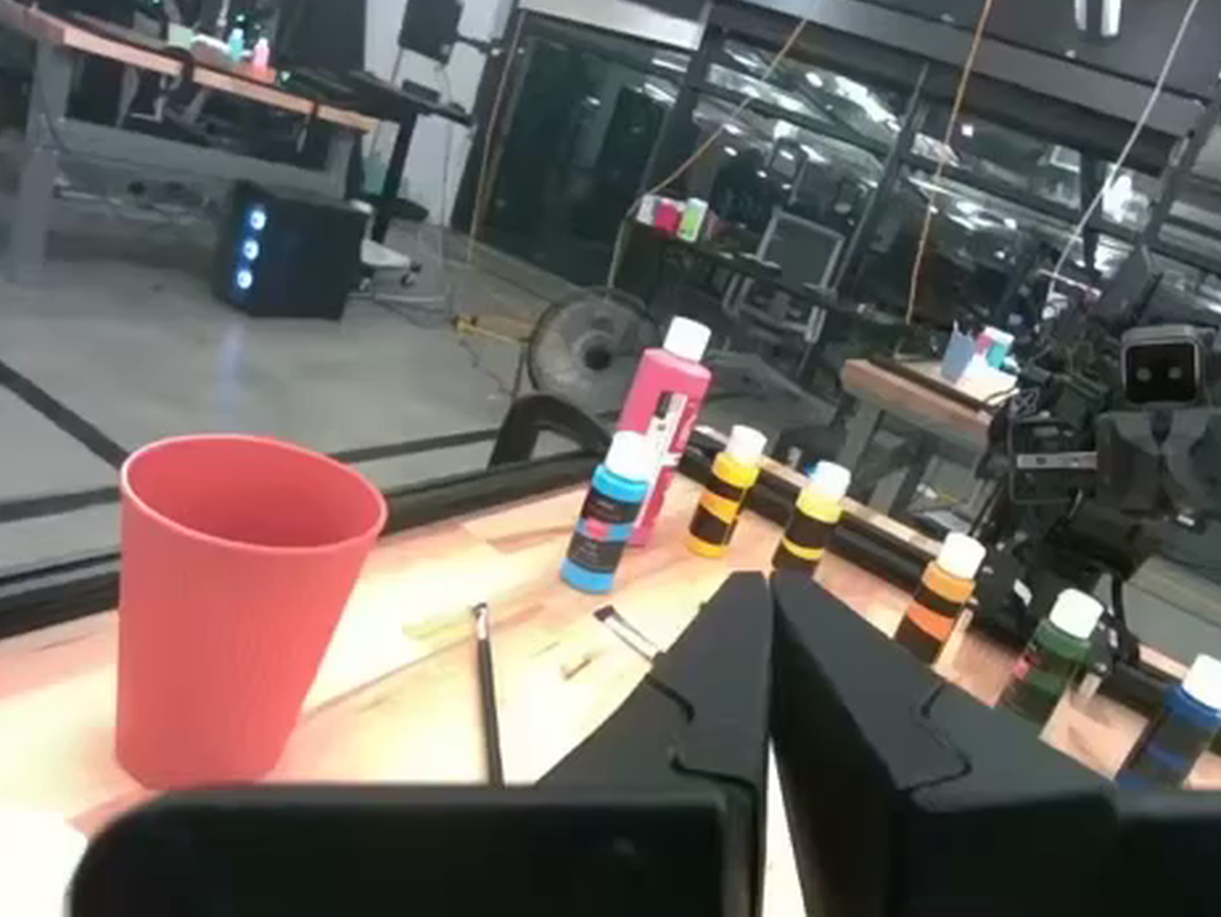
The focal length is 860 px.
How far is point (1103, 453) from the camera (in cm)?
51.9
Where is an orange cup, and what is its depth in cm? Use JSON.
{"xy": [255, 519], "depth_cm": 29.8}
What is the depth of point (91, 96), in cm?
290.8
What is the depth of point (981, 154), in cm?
453.3
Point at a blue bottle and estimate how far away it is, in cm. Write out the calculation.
Position in the image: (625, 476)
Edge pixels: (581, 587), (639, 434)
Span in pixels = √((639 - 581)² + (587 - 434)²) = 164 px
Actual span ≈ 10.2 cm
Depth = focal length · actual span / span in pixels = 860 · 10.2 / 164 = 53.5 cm
